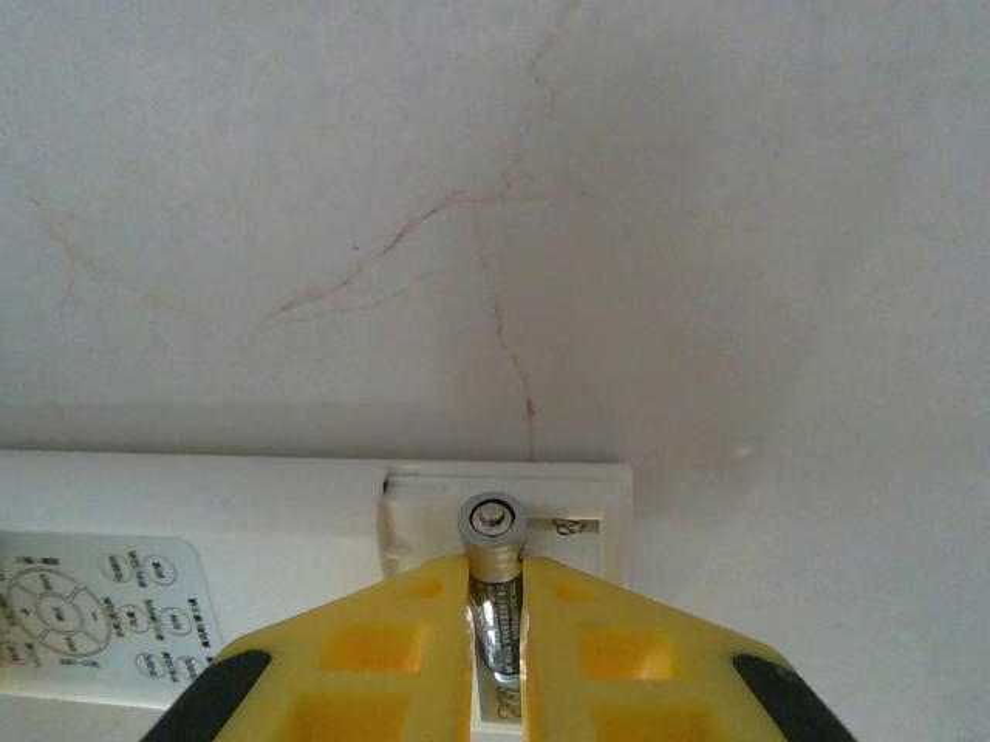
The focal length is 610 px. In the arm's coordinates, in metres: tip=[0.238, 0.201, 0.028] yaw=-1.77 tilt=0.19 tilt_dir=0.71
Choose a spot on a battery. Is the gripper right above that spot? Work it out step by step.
Battery: at (495, 534)
Going straight down, the gripper lands at: (500, 588)
Error right in the picture: about 0.000 m
Error up in the picture: about 0.011 m
Picture right, in the arm's axes = (cos(yaw), sin(yaw)) = (cos(-1.77), sin(-1.77)) = (-0.198, -0.980)
Picture up, in the arm's axes = (-sin(yaw), cos(yaw)) = (0.980, -0.198)
Move = error right * picture right + error up * picture up = 0.000 * (-0.198, -0.980) + 0.011 * (0.980, -0.198) = (0.011, -0.002) m
Target = tip + move = (0.238, 0.201) + (0.011, -0.002) = (0.249, 0.199) m
Distance to move = sqrt(0.011^2 + (-0.002)^2) = 0.011 m
Lined up (within 0.02 m)? 0.011 < 0.02, so yes
